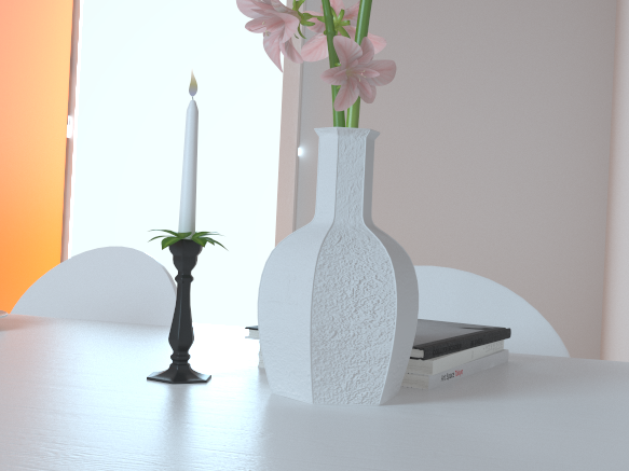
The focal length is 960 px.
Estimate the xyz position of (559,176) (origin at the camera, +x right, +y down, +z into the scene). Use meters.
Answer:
(0.86, -0.21, 3.37)

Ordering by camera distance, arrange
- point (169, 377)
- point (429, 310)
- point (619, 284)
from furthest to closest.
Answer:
point (619, 284), point (429, 310), point (169, 377)

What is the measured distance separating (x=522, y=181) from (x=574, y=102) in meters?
0.33

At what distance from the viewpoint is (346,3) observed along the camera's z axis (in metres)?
3.55

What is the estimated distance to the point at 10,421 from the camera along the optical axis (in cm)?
70

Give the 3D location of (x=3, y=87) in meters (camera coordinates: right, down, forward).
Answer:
(-1.10, -0.52, 3.36)

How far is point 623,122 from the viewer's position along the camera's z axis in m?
2.80

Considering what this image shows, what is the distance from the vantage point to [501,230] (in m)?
3.42

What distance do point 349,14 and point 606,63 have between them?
267 centimetres

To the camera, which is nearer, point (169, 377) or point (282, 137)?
point (169, 377)

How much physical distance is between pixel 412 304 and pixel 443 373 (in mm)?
117

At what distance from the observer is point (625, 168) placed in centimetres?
265

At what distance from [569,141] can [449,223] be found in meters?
0.51

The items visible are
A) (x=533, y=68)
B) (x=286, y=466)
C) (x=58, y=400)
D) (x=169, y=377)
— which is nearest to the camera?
(x=286, y=466)

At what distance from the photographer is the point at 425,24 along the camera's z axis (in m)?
3.48

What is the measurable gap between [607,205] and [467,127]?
0.56 metres

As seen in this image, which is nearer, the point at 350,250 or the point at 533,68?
the point at 350,250

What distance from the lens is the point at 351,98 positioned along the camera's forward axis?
0.83 metres

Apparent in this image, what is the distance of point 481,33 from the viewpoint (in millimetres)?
3434

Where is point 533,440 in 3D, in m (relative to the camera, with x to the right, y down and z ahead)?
(0.16, 0.15, 0.72)

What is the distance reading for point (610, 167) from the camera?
10.7ft

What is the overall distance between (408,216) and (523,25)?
794mm
